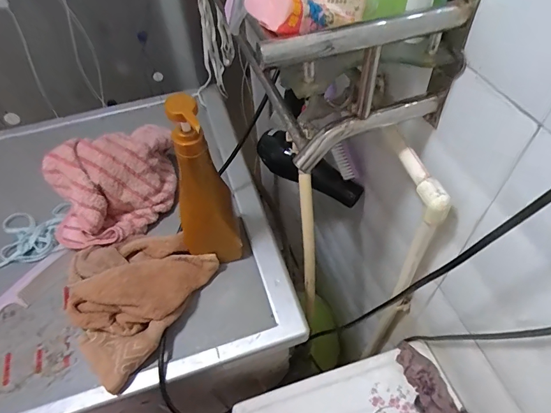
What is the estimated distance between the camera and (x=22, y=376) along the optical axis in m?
0.513

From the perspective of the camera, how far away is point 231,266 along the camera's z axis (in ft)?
1.983

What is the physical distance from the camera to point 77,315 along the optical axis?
20.57 inches

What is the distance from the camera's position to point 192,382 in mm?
526

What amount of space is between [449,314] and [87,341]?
0.519m

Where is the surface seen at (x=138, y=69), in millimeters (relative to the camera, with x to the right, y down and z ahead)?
(-392, -392, 1067)

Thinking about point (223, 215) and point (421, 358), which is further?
point (421, 358)

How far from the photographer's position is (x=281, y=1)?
0.316 m

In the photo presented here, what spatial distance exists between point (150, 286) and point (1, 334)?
0.780ft

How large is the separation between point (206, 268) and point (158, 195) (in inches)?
6.45

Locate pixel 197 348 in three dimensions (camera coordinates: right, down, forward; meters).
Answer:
(-0.111, 0.203, 0.533)

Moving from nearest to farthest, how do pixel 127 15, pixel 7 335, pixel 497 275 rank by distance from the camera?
pixel 497 275 → pixel 7 335 → pixel 127 15

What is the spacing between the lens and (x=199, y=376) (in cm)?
52.1

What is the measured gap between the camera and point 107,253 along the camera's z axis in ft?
1.866

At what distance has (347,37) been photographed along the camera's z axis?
332 mm

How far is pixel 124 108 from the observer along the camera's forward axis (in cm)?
81.8

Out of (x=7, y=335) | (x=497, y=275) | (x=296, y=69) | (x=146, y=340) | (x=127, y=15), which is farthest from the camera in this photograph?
(x=127, y=15)

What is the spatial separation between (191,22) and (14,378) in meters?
0.917

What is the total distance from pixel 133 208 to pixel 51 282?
17.1 centimetres

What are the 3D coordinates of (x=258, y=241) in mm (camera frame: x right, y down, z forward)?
(-28, 57, 618)

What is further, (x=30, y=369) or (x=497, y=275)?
(x=30, y=369)

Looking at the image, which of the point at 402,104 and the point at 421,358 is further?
the point at 421,358

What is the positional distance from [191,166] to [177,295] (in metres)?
0.193
